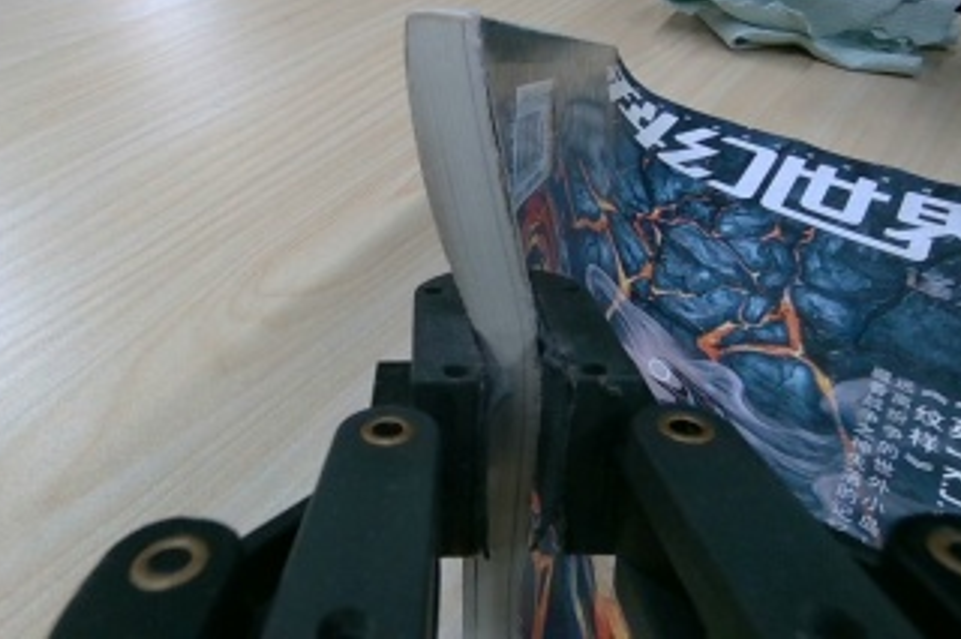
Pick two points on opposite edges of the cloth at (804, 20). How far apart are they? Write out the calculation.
Real size ≈ 14.9 cm
Endpoints: (677, 7), (955, 37)
Size in the image = √((955 - 677)² + (37 - 7)²) = 280 px
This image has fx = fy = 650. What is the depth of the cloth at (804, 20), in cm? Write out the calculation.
Depth = focal length × real size / size in the image = 650 × 14.9 / 280 = 34.6 cm
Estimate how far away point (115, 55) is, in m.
0.337
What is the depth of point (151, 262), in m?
0.231
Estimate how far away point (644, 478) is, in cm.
6.3
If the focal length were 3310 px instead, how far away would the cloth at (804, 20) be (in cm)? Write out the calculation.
Depth = focal length × real size / size in the image = 3310 × 14.9 / 280 = 176.1 cm
